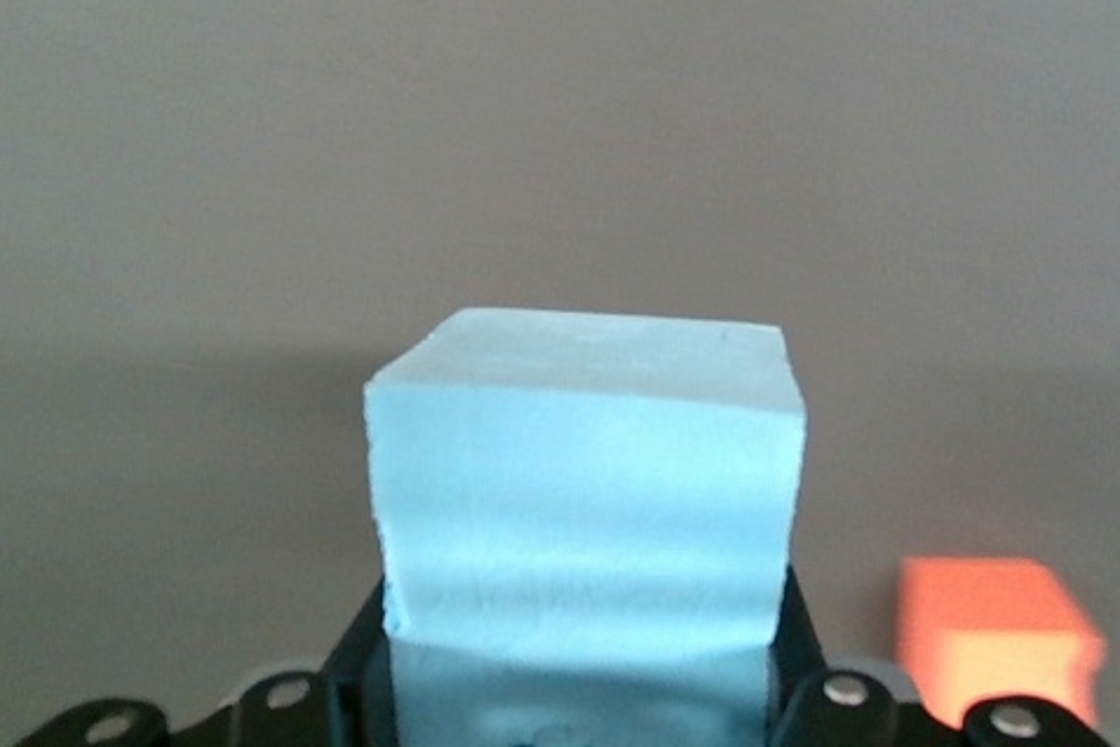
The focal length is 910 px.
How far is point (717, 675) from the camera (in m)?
0.129
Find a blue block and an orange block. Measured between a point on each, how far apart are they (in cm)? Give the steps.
Blue block: at (585, 473), depth ≈ 12.4 cm
Orange block: at (987, 626), depth ≈ 37.6 cm
Difference in the image plane ≈ 19.1 cm
Depth difference = 37.6 − 12.4 = 25.2 cm
Straight-line distance = √(difference in the image plane² + depth difference²) = √(19.1² + 25.2²) = 31.6 cm
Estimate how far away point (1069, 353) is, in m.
0.407
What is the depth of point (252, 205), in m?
0.416
